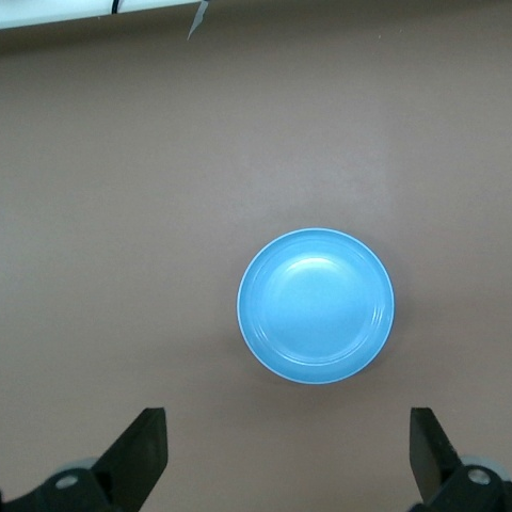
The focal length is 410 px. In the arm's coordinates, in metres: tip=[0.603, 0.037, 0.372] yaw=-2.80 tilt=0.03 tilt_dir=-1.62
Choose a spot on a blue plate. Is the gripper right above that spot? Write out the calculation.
Blue plate: at (316, 292)
Going straight down, the gripper lands at: (305, 290)
Gap right in the image ≈ 0.014 m
Gap up in the image ≈ -0.003 m
Image right, in the arm's axes = (cos(yaw), sin(yaw)) = (cos(-2.80), sin(-2.80)) = (-0.942, -0.335)
Image up, in the arm's axes = (-sin(yaw), cos(yaw)) = (0.335, -0.942)
Move = gap right × image right + gap up × image up = 0.014 × (-0.942, -0.335) + (-0.003) × (0.335, -0.942) = (-0.014, -0.002) m
Target = tip + move = (0.603, 0.037) + (-0.014, -0.002) = (0.589, 0.035) m
Length of the move = √((-0.014)² + (-0.002)²) = 0.014 m
Lined up (within 0.02 m)? 0.014 < 0.02, so yes
